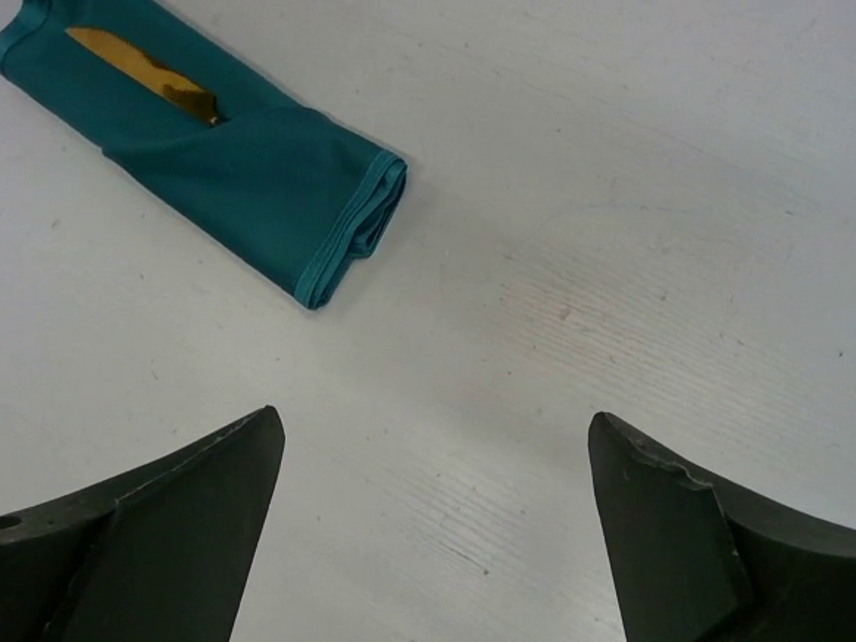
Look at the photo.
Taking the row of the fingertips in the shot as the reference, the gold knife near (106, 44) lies above it.
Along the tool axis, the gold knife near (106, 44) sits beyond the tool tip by 259mm.
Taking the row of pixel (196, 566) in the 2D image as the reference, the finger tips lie above it.
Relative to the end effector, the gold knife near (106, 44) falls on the left.
